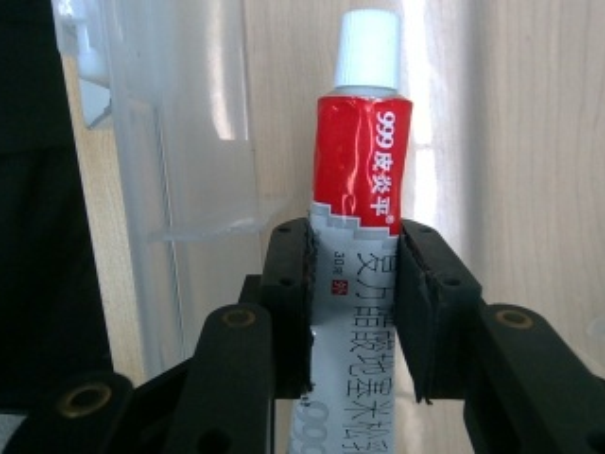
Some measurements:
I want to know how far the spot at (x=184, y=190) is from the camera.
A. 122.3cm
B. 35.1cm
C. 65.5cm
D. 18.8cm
D
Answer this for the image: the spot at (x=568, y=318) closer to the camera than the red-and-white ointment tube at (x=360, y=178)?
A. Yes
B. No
B
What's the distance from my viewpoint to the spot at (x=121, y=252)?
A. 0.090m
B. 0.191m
B
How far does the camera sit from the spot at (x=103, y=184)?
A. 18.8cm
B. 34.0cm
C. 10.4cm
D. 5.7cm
A
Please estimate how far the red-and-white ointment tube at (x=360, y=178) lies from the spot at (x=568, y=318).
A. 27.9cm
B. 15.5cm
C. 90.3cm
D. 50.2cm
B
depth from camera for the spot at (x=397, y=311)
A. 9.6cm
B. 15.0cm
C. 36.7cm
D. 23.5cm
A
